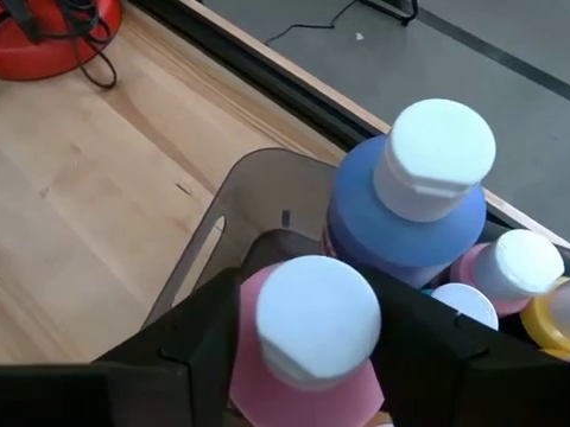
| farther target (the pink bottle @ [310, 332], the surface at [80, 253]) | the surface at [80, 253] |
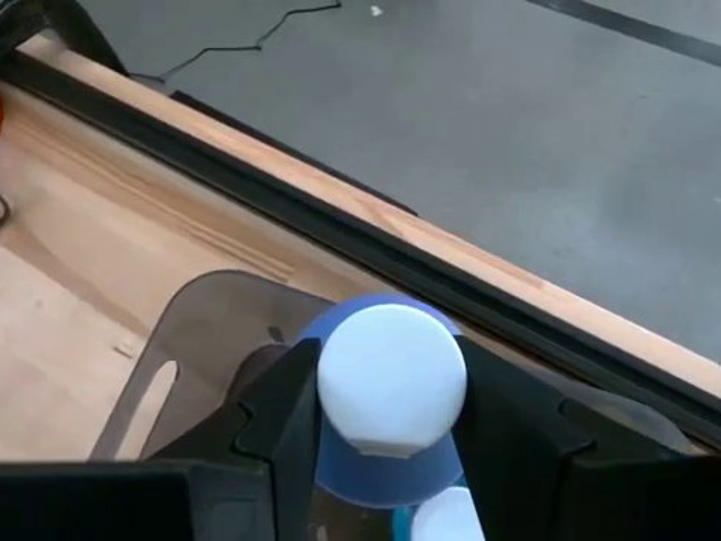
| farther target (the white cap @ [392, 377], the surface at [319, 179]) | the surface at [319, 179] |
